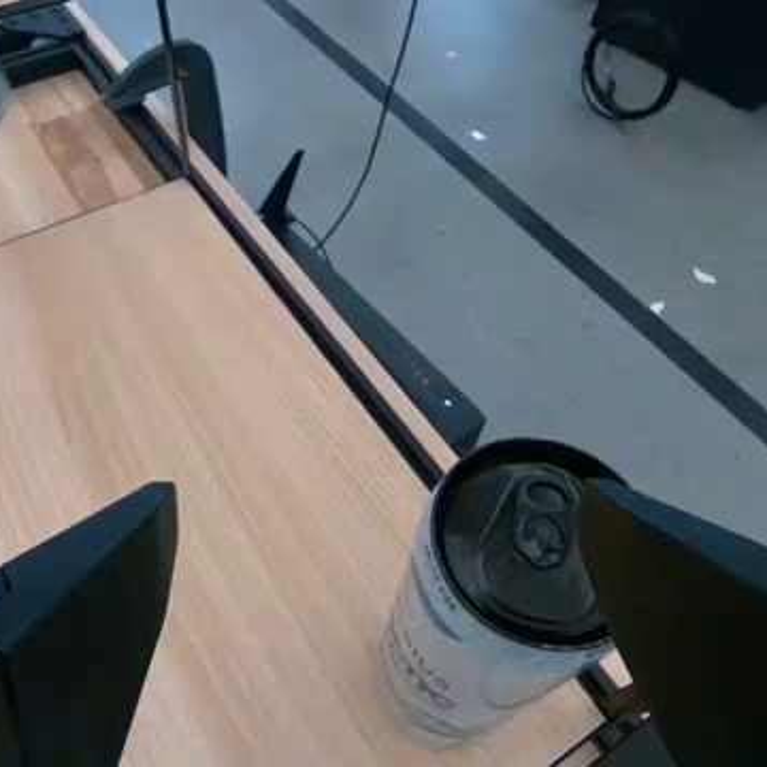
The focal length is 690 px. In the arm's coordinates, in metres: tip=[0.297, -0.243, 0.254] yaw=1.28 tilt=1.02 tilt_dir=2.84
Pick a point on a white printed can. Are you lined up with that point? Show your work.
White printed can: pixel (465, 672)
Spot straight below the gripper: (337, 756)
Offset right in the picture: about 0.028 m
Offset up in the picture: about -0.001 m
Picture right, in the arm's axes = (cos(yaw), sin(yaw)) = (cos(1.28), sin(1.28)) = (0.287, 0.958)
Picture up, in the arm's axes = (-sin(yaw), cos(yaw)) = (-0.958, 0.287)
Move = offset right * picture right + offset up * picture up = 0.028 * (0.287, 0.958) + (-0.001) * (-0.958, 0.287) = (0.009, 0.027) m
Target = tip + move = (0.297, -0.243) + (0.009, 0.027) = (0.306, -0.216) m
Length of the move = sqrt(0.009^2 + 0.027^2) = 0.028 m
Lined up (within 0.02 m)? 0.028 >= 0.02, so no
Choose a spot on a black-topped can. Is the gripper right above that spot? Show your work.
Black-topped can: pixel (499, 631)
Spot straight below the gripper: (337, 756)
Offset right in the picture: about 0.031 m
Offset up in the picture: about -0.001 m
Picture right, in the arm's axes = (cos(yaw), sin(yaw)) = (cos(1.28), sin(1.28)) = (0.287, 0.958)
Picture up, in the arm's axes = (-sin(yaw), cos(yaw)) = (-0.958, 0.287)
Move = offset right * picture right + offset up * picture up = 0.031 * (0.287, 0.958) + (-0.001) * (-0.958, 0.287) = (0.010, 0.029) m
Target = tip + move = (0.297, -0.243) + (0.010, 0.029) = (0.307, -0.214) m
Length of the move = sqrt(0.010^2 + 0.029^2) = 0.031 m
Lined up (within 0.02 m)? 0.031 >= 0.02, so no
